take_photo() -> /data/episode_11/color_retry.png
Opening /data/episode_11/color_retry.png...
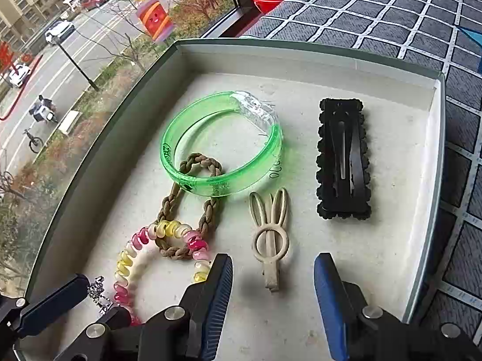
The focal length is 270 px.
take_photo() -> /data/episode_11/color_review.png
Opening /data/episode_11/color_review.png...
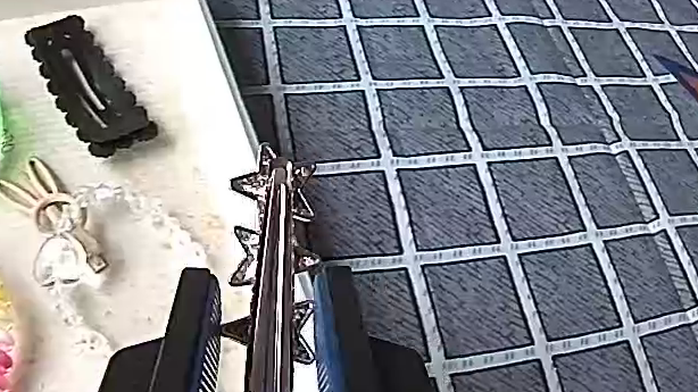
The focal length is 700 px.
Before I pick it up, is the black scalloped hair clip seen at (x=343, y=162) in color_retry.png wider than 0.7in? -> yes
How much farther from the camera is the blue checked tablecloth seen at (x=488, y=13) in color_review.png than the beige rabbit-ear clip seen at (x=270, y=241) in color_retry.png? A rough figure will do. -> 8in
